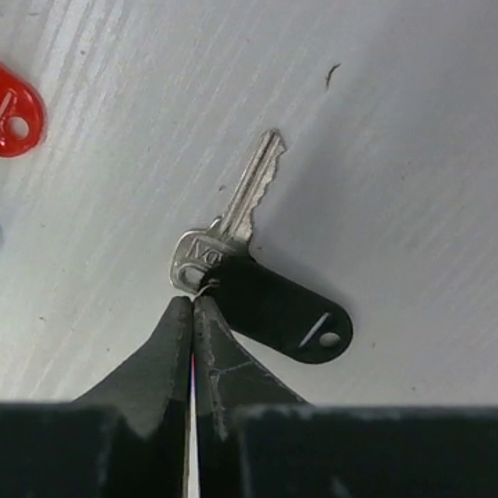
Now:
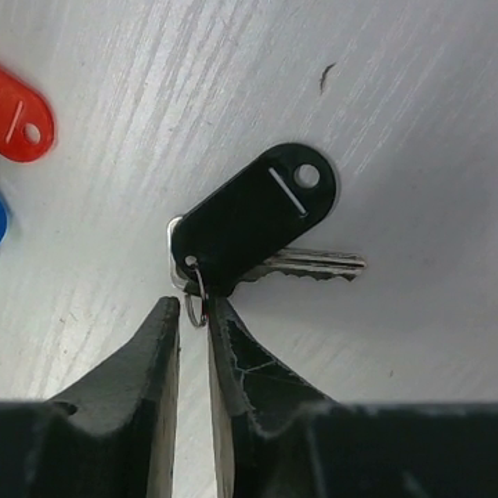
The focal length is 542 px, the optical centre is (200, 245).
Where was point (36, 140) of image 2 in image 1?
[23, 134]
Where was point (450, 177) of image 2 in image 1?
[435, 167]
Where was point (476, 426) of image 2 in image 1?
on the gripper
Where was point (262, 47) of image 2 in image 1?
[271, 45]
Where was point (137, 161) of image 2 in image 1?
[137, 153]
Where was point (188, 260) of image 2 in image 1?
moved
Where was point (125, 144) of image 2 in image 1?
[125, 137]
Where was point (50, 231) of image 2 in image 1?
[36, 226]
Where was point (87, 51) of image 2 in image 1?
[88, 42]
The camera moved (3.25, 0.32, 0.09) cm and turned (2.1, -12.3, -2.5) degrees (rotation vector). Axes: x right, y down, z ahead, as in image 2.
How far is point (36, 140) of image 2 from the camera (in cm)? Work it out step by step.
In image 1: (23, 134)
Lens distortion: small
Without the rotation = (23, 134) rotated by (-2.1, 12.3, 2.5) degrees = (150, 154)
Disparity in x = 150 - 36 = 114 px
Pixels from centre = 150 - 200 = -50 px
Depth = (focal length * move right - pixels from centre * move ahead) / disparity = (542 * 3.25 - (-50) * 0.09) / 114 = (1761.5 - (-4.5)) / 114 = 1766 / 114 = 15.5 cm
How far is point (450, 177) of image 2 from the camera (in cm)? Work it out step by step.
In image 1: (435, 167)
Lens distortion: small
Without the rotation = (435, 167) rotated by (-2.1, 12.3, 2.5) degrees = (592, 193)
Disparity in x = 592 - 450 = 142 px
Pixels from centre = 592 - 200 = 392 px
Depth = (focal length * move right - pixels from centre * move ahead) / disparity = (542 * 3.25 - 392 * 0.09) / 142 = (1761.5 - 35.28) / 142 = 1726.22 / 142 = 12.2 cm
